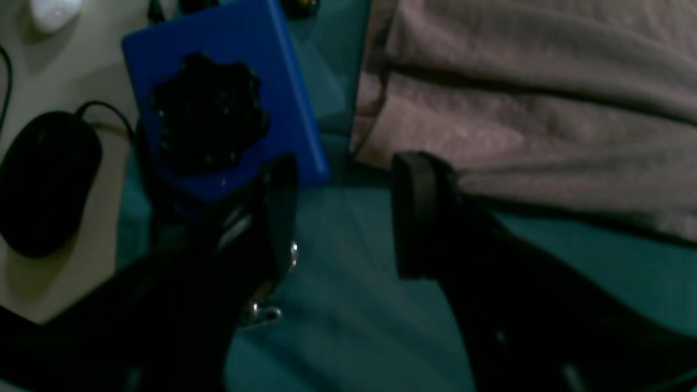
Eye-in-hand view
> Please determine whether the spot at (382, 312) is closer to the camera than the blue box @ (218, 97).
No.
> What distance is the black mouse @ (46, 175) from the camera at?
About 20.5 centimeters.
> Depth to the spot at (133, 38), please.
About 18.5 centimeters.
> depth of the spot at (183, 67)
About 16.2 centimeters.
